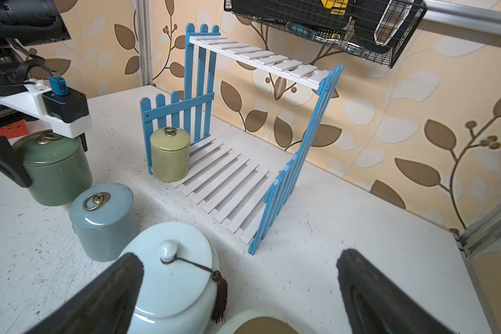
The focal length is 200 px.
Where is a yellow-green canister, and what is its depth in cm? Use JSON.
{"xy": [170, 138], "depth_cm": 40.9}
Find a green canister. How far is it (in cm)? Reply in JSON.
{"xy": [52, 155], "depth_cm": 27.9}
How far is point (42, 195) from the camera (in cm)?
29.6
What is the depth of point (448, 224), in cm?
52.9
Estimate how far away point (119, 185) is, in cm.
32.5
